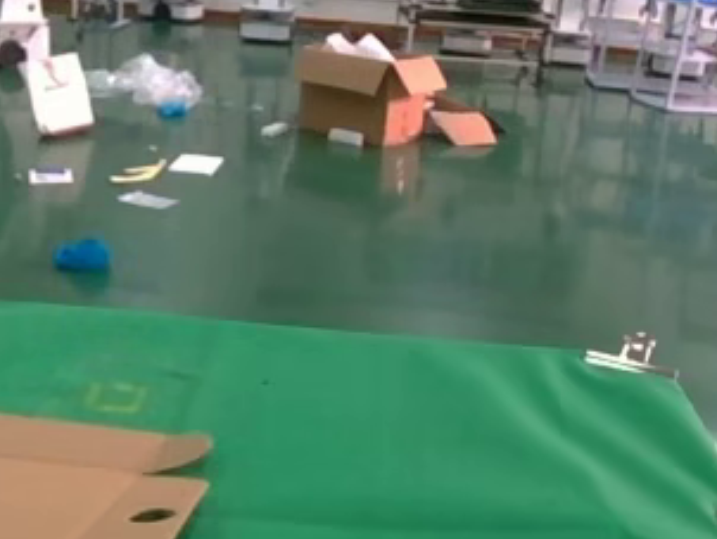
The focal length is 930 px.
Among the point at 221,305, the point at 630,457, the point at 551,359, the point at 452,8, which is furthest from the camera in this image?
the point at 452,8

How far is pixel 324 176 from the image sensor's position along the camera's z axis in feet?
12.701

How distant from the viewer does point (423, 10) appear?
6.277 meters

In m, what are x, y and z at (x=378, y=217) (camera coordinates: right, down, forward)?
(0.073, -0.195, 3.469)

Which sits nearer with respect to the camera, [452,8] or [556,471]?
[556,471]

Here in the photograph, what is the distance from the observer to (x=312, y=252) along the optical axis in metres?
3.063

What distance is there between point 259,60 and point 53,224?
326.2 centimetres

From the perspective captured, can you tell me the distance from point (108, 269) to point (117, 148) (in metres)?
1.311

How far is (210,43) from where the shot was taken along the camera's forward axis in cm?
634.8

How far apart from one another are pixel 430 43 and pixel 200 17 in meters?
1.759

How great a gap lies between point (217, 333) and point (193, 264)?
2.112 meters

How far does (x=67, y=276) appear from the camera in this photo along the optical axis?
2.628 metres

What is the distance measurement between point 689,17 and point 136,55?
138.87 inches

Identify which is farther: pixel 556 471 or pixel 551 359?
pixel 551 359

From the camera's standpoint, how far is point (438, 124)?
4.627 meters

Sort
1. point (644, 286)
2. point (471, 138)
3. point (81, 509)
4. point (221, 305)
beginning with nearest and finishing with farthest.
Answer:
point (81, 509), point (221, 305), point (644, 286), point (471, 138)

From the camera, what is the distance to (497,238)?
11.063 ft

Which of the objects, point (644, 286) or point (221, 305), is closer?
point (221, 305)

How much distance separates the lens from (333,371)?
740mm

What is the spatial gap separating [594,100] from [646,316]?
3176 millimetres

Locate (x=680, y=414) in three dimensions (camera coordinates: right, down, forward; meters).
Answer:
(0.247, 0.111, 0.723)

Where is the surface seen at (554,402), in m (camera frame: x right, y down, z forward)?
(0.151, 0.102, 0.725)

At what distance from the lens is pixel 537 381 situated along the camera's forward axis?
0.758 m
